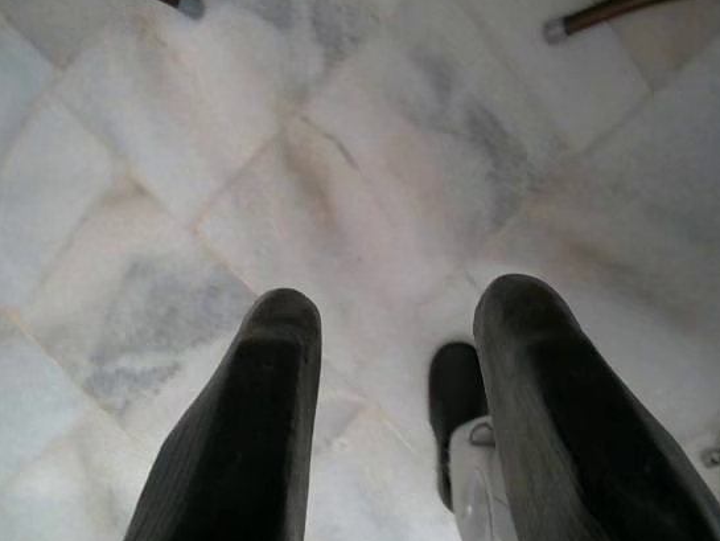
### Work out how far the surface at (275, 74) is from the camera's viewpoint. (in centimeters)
69.9 cm

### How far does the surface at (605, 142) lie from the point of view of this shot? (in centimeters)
65.1 cm

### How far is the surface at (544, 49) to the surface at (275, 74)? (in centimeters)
34.0 cm

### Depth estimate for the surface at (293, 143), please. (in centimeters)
69.3 cm

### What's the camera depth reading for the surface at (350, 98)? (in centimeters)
68.7 cm

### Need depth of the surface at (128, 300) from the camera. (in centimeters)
71.2 cm

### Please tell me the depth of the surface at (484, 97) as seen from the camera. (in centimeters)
66.9 cm

